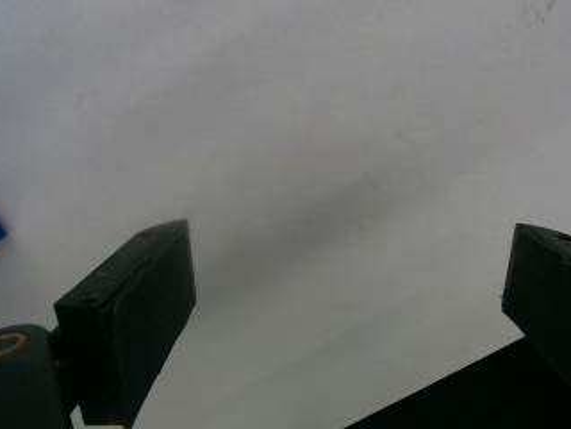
- I'd like the distance from the camera to the point at [477, 313].
- 0.158 m.
- So how far is the point at [289, 111] from the point at [477, 313]?
- 0.113 m.
- Estimate how far from the lens the point at [454, 213] is.
- 0.149 m.
- How far is the point at [295, 56] from me, looking through this camera?
- 0.137 m.
